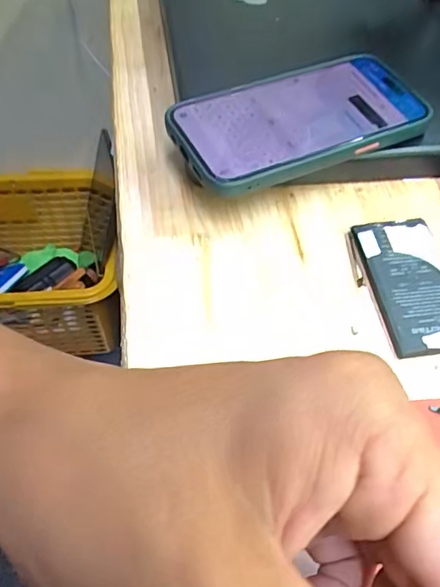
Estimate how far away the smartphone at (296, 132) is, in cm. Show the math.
Edges: (184, 161), (419, 96)
Physical size parallel to the image plane ≈ 14.0 cm
Size in pixels = √((419 - 184)² + (161 - 96)²) = 244 px
Focal length ≈ 510 px
Distance = focal length · physical size / size in pixels = 510 · 14.0 / 244 = 29.3 cm
